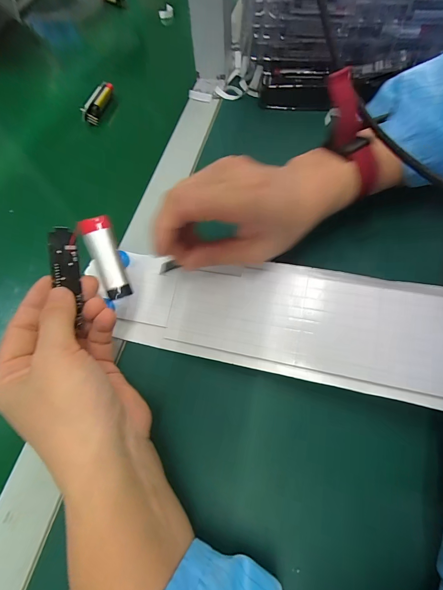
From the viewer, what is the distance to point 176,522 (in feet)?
0.476

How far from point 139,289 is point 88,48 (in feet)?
3.201

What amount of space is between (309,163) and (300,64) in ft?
0.705

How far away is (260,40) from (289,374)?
34.9cm

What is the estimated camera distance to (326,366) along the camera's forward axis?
0.193 metres

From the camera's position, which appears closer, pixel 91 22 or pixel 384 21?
pixel 384 21

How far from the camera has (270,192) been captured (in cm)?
16.7

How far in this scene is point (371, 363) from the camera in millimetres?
188

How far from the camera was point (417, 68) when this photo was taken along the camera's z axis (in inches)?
9.09

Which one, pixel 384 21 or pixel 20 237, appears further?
pixel 20 237

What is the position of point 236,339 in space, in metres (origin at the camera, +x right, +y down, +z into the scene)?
(0.011, 0.032, 0.206)

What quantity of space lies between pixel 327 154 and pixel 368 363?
0.498ft

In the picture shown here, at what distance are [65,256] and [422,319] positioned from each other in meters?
0.244

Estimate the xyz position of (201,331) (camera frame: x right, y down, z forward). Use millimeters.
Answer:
(-15, 27, 213)

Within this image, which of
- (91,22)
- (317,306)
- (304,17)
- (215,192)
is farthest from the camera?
(91,22)

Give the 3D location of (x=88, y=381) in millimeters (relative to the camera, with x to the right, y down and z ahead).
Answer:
(-67, 44, 144)

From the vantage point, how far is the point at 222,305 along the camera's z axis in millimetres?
213

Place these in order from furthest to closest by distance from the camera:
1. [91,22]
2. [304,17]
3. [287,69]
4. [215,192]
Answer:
[91,22] → [287,69] → [304,17] → [215,192]

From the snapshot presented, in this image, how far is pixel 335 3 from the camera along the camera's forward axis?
280 millimetres

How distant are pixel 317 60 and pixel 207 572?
0.454m

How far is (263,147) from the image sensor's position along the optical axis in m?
0.380

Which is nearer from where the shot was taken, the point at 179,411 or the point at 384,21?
the point at 179,411

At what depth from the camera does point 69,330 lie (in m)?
0.162
